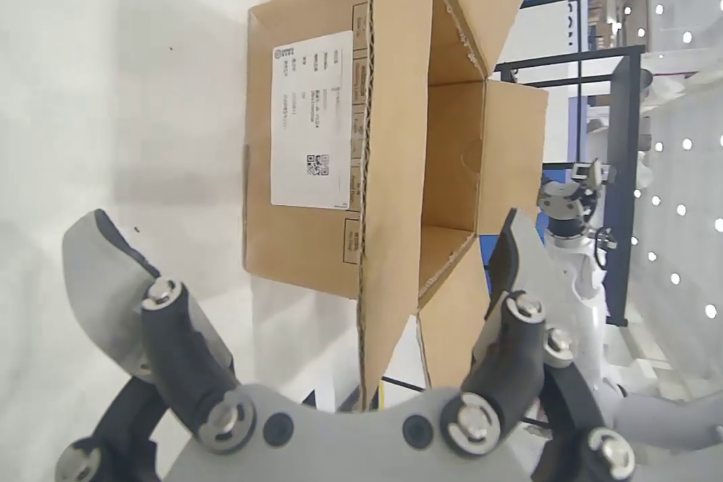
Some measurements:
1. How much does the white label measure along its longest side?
12.6 centimeters.
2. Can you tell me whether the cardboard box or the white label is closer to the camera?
The white label.
